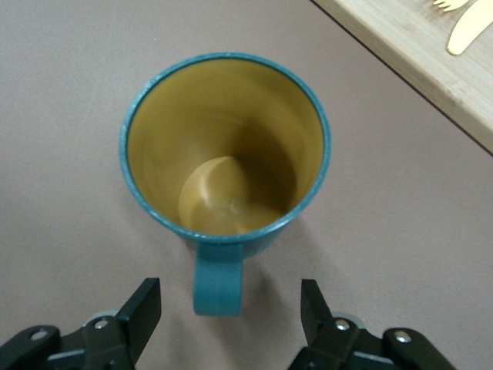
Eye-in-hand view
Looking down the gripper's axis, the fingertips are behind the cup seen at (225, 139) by 0.03 m.
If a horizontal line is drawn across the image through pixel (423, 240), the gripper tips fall below it.
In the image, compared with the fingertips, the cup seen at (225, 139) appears higher.
